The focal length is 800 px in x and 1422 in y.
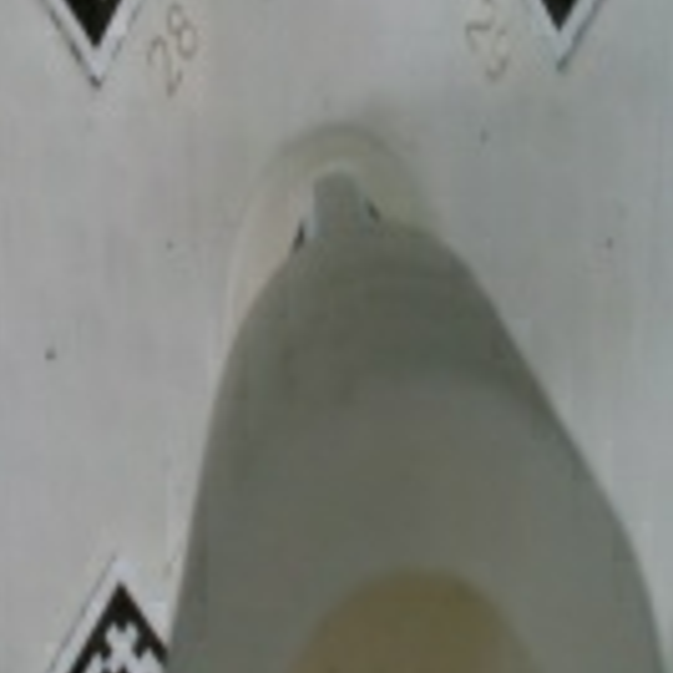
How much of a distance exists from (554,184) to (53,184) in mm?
99

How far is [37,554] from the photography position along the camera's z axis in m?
0.16

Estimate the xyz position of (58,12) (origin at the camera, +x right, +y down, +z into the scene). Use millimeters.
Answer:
(-52, -34, 148)

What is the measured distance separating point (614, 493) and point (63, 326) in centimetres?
11.6

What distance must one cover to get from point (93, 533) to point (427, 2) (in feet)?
0.29

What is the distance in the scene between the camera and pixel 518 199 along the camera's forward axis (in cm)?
16.3

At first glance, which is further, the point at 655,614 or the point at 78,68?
the point at 655,614

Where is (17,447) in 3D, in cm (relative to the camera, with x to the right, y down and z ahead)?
(-6.4, 1.3, 15.7)

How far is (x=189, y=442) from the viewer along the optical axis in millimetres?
161

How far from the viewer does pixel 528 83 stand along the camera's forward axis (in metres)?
0.16

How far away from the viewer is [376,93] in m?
0.16

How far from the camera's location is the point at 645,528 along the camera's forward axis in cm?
17.5

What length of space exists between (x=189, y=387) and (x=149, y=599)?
0.090ft

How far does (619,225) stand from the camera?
16.6 centimetres

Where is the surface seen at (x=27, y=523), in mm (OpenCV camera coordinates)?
(-63, 21, 159)

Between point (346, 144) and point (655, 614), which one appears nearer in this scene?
point (346, 144)

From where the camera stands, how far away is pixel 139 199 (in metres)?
0.15

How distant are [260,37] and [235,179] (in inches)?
0.63

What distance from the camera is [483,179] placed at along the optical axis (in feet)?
0.53

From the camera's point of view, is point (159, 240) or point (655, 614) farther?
point (655, 614)

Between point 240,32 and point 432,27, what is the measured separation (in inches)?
1.44
